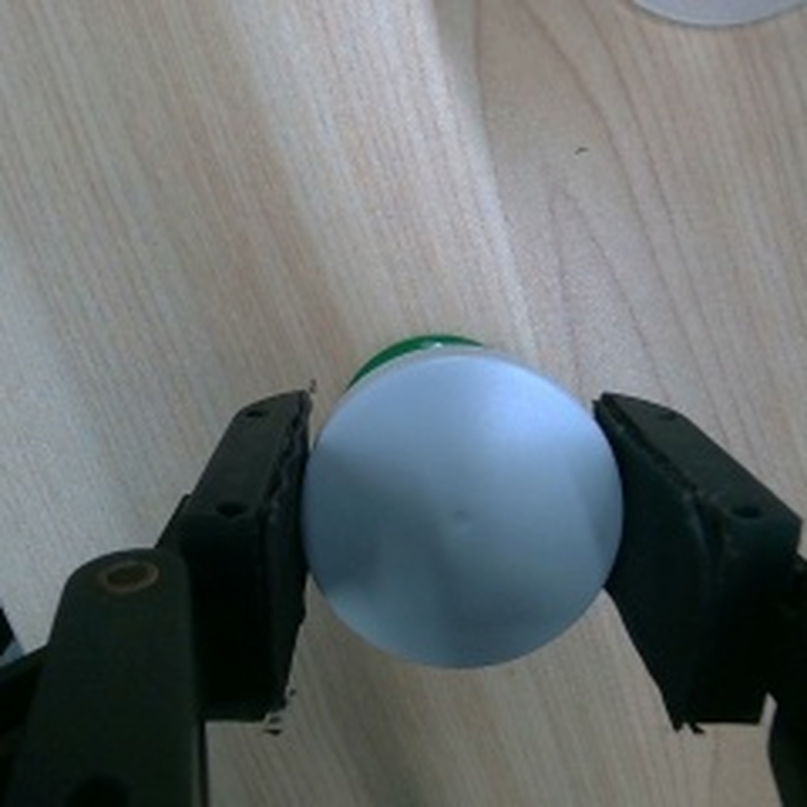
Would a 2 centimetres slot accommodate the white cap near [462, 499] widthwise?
No.
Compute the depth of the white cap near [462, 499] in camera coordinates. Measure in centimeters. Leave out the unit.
8.5
